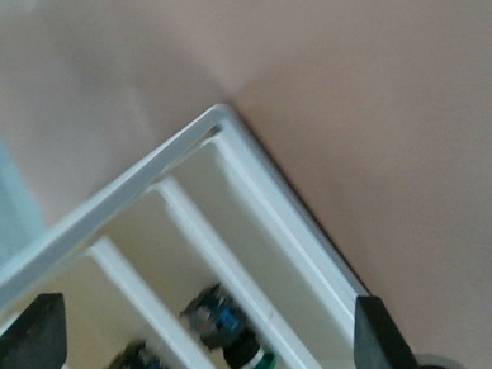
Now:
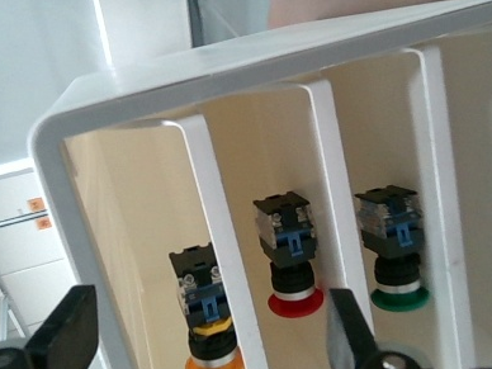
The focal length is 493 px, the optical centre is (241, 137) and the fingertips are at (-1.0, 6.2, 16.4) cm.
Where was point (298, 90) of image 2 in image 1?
[87, 257]
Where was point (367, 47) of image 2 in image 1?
[118, 201]
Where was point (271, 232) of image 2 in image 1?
out of view
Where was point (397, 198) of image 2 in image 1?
[209, 297]
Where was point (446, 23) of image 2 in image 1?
[164, 159]
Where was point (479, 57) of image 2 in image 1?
[204, 167]
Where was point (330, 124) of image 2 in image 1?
[127, 270]
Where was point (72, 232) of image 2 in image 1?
out of view
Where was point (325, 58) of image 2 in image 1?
[92, 223]
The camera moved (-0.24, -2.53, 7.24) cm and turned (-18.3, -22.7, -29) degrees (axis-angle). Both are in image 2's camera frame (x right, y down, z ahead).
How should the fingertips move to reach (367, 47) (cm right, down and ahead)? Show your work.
In image 1: (118, 201)
Lens distortion: small
Without the rotation = (118, 201) rotated by (18.3, 22.7, 29) degrees = (334, 28)
Parallax in x = 334 - 367 = -33 px
Pixels from centre = 334 - 241 = 93 px
Depth = (focal length * move right - pixels from centre * move ahead) / parallax = (493 * (-0.24) - 93 * 7.24) / (-33) = (-118.32 - 673.32) / (-33) = -791.64 / (-33) = 24.0 cm
Right of the camera = (x - centre x) * depth / focal length = (367 - 241) * 24.0 / 493 = 6.1 cm
Down from the camera = (y - centre y) * depth / focal length = (47 - 137) * 24.0 / 493 = -4.4 cm
From the fingertips = (right, down, depth) - fingertips = (6.1, -4.4, 24.0) - (-1.0, 6.2, 16.4) = (7.1, -10.6, 7.6) cm
Is that point where the fingertips would close? no
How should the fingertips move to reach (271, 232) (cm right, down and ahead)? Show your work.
In image 1: out of view, so can't triangulate
Depth by eye ~ 31.5 cm
Right of the camera = (x - centre x) * depth / focal length = (271 - 241) * 31.5 / 493 = 1.9 cm
Down from the camera = (y - centre y) * depth / focal length = (232 - 137) * 31.5 / 493 = 6.1 cm
From the fingertips = (right, down, depth) - fingertips = (1.9, 6.1, 31.5) - (-1.0, 6.2, 16.4) = (2.9, -0.1, 15.1) cm
Is that point where the fingertips would close? no
